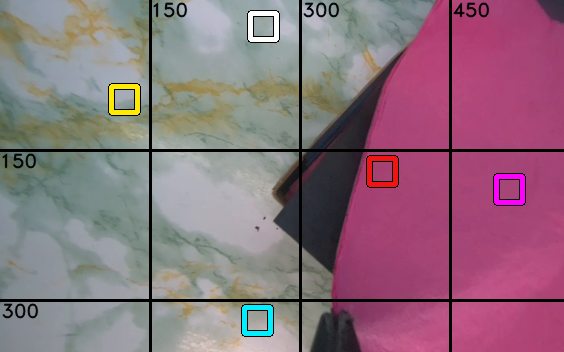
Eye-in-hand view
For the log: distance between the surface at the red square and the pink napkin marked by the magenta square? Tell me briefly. Estimated: 6.0cm.
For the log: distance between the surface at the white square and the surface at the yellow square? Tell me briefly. They're about 9.3cm apart.
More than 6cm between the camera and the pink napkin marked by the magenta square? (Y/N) Y
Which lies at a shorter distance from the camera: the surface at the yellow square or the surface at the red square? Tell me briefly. Pretty sure it's the surface at the red square.
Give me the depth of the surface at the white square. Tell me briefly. The surface at the white square sits about 17.1cm away.
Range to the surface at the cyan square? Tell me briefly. Close to 18.2cm.
